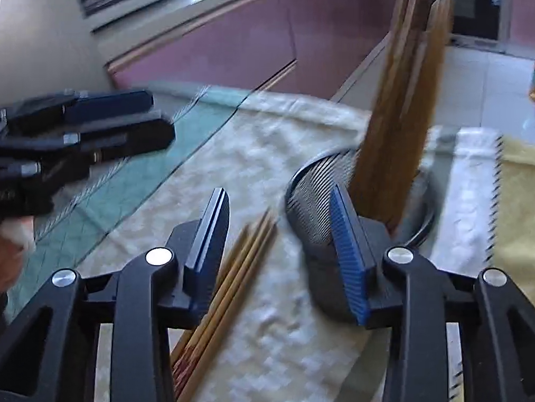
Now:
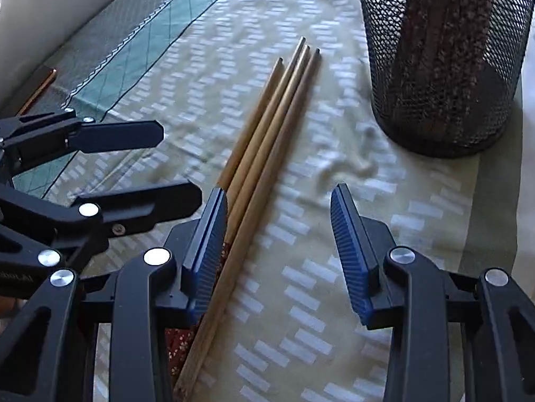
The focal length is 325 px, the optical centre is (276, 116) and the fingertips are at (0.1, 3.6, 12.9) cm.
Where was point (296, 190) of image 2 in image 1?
[245, 329]
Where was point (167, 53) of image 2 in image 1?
[159, 189]
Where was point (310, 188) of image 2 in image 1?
[254, 330]
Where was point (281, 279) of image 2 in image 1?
[228, 384]
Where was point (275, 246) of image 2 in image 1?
[226, 363]
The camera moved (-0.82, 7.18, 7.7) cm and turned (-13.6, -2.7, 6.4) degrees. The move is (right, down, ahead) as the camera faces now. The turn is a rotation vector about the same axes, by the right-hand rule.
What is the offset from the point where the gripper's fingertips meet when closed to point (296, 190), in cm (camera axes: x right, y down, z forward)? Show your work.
Match in image 1: (245, 329)
Lens distortion: too large to triangulate
Depth by eye ~ 15.9 cm
Right of the camera = (x - centre x) * depth / focal length = (296 - 276) * 15.9 / 325 = 1.0 cm
Down from the camera = (y - centre y) * depth / focal length = (190 - 116) * 15.9 / 325 = 3.6 cm
From the fingertips = (right, down, depth) - fingertips = (1.0, 3.6, 15.9) - (0.1, 3.6, 12.9) = (0.9, 0.0, 3.0) cm
Would the fingertips close on that exact spot? no
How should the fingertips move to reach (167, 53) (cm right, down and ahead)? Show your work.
Match in image 1: (159, 189)
Lens distortion: too large to triangulate
Depth by eye ~ 29.4 cm
Right of the camera ~ -10.5 cm
Down from the camera ~ -6.0 cm
From the fingertips = (right, down, depth) - fingertips = (-10.5, -6.0, 29.4) - (0.1, 3.6, 12.9) = (-10.6, -9.6, 16.5) cm
Would the fingertips close on that exact spot? no
